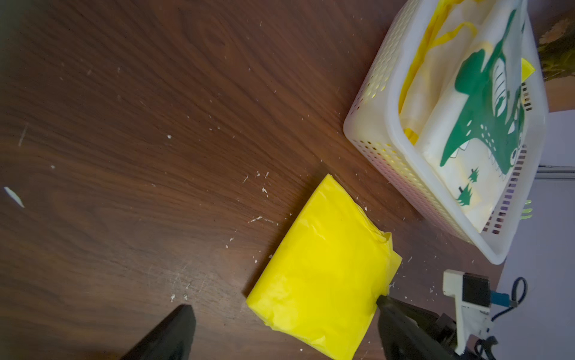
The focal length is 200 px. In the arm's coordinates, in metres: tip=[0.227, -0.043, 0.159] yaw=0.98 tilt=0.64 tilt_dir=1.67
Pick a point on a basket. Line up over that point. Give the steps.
Basket: at (372, 128)
Where the gripper would land: (222, 233)
Gap right in the image ≈ 0.130 m
Gap up in the image ≈ 0.102 m
Image right, in the arm's axes = (cos(yaw), sin(yaw)) = (cos(0.98), sin(0.98)) = (0.557, 0.830)
Image up, in the arm's axes = (-sin(yaw), cos(yaw)) = (-0.830, 0.557)
Move = gap right × image right + gap up × image up = 0.130 × (0.557, 0.830) + 0.102 × (-0.830, 0.557) = (-0.012, 0.165) m
Target = tip + move = (0.227, -0.043) + (-0.012, 0.165) = (0.215, 0.122) m
Length of the move = √((-0.012)² + 0.165²) = 0.165 m
Lined up before the move (within 0.02 m)? 0.165 ≥ 0.02, so no
